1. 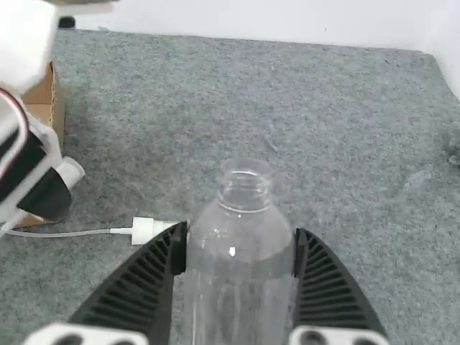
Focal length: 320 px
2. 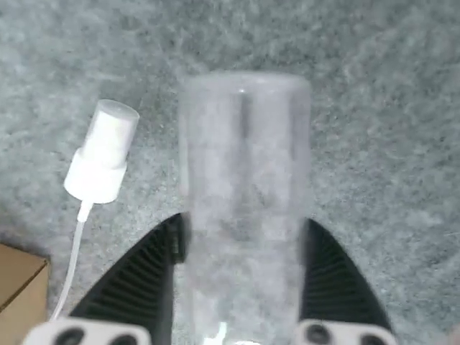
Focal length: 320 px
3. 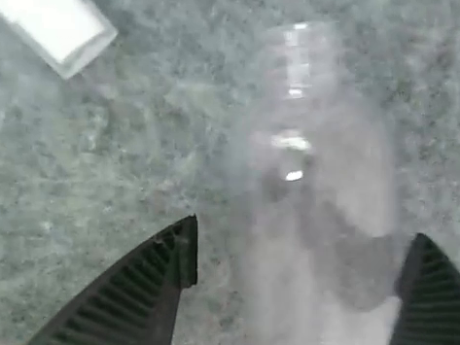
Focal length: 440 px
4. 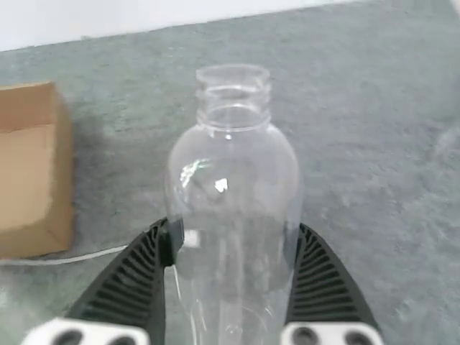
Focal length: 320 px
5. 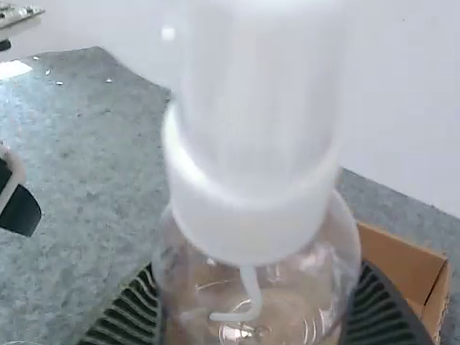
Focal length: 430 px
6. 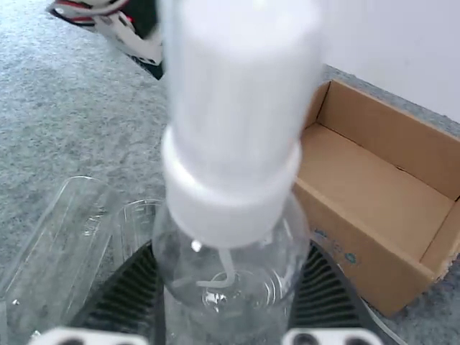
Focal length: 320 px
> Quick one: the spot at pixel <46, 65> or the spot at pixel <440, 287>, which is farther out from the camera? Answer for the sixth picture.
spot at pixel <46, 65>
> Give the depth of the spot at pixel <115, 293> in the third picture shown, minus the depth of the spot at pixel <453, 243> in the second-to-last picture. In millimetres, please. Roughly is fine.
-304
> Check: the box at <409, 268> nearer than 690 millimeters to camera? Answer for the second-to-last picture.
yes
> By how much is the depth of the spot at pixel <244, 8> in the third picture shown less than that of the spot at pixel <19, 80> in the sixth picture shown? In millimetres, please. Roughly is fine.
220
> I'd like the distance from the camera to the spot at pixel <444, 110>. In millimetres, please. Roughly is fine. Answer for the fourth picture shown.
372
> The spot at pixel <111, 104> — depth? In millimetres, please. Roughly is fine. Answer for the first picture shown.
366
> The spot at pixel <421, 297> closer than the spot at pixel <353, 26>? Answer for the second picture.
no
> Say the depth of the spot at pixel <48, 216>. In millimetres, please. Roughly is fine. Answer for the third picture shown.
130
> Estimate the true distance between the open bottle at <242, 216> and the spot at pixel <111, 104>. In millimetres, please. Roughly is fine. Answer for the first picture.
295
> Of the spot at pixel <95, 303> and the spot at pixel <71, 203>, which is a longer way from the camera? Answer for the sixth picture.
spot at pixel <71, 203>
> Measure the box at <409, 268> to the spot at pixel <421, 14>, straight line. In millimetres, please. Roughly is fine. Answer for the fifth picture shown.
244
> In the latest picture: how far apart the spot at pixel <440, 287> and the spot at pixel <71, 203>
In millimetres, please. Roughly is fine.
270
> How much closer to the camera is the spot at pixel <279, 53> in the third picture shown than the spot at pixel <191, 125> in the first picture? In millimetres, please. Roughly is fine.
242
